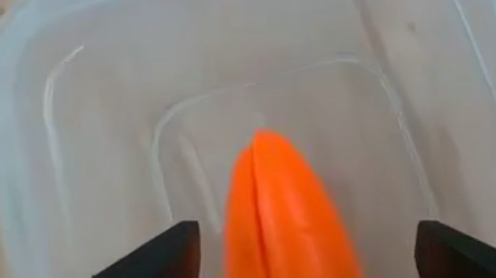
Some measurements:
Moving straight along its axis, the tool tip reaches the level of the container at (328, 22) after 63 millimeters.
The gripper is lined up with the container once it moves 9 millimeters to the right and 47 millimeters up.
